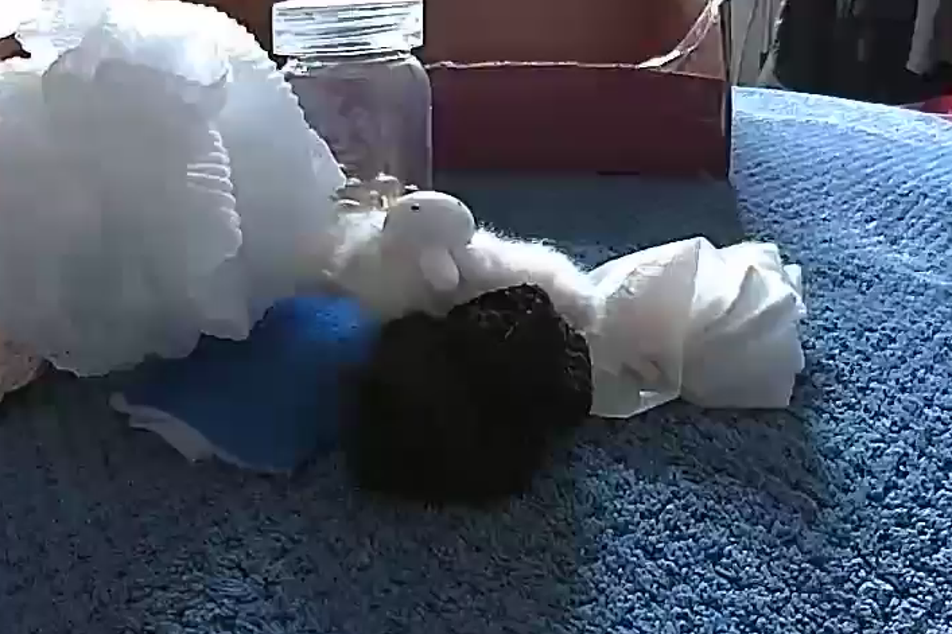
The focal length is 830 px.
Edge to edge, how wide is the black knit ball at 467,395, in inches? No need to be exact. 2 in.
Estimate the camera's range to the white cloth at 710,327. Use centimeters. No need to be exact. 16 cm.
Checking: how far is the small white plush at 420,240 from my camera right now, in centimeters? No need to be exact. 14 cm.
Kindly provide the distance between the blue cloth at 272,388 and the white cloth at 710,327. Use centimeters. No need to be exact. 9 cm.
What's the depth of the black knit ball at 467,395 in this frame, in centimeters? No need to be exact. 13 cm.
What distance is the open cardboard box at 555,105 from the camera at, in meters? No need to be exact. 0.28 m.
